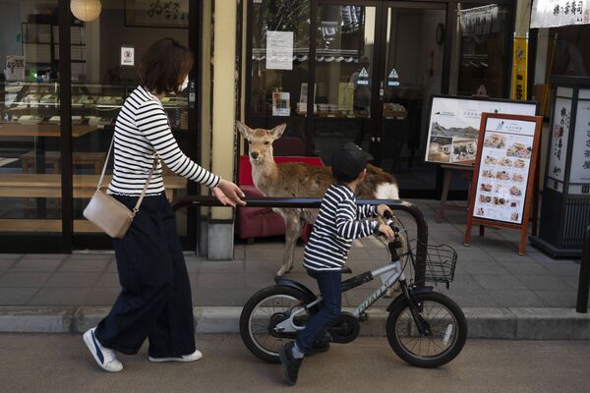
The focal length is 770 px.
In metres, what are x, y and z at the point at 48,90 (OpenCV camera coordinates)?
(-2.39, -1.03, 7.43)

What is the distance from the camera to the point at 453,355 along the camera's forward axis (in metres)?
5.24

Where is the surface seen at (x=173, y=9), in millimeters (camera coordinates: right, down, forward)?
(-1195, -1844, 7531)

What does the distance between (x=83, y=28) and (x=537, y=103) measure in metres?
4.82

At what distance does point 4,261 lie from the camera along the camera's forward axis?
722 centimetres

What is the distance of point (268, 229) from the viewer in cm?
792

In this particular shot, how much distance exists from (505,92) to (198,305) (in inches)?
229

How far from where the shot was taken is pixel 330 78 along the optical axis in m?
9.97

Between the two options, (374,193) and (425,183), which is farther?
(425,183)

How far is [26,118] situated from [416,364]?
4.58 m

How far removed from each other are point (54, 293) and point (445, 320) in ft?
10.5

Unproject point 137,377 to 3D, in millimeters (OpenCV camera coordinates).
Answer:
(-1043, 1199, 5059)

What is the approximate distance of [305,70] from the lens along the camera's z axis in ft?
32.0

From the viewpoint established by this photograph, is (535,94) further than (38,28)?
Yes

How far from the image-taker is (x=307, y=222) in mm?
7082

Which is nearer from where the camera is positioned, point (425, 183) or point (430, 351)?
point (430, 351)

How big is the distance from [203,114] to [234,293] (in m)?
1.89

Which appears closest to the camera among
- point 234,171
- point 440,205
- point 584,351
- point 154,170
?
point 154,170

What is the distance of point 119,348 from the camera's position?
5008mm

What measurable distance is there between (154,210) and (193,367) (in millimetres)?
1173

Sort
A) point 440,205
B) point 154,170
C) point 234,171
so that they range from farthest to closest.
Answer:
point 440,205
point 234,171
point 154,170

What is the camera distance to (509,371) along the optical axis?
5.34m

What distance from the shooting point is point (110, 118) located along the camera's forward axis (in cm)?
768
